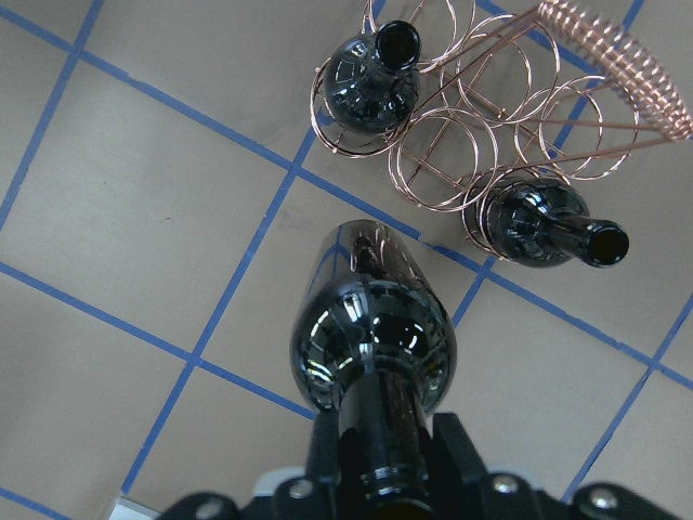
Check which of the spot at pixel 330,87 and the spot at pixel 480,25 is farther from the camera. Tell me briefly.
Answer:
The spot at pixel 480,25 sits farther back.
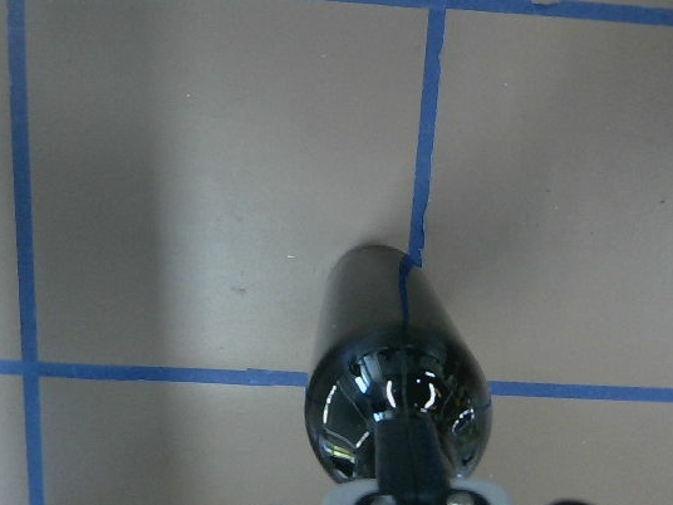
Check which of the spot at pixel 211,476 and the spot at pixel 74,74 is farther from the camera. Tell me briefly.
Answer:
The spot at pixel 211,476 sits farther back.
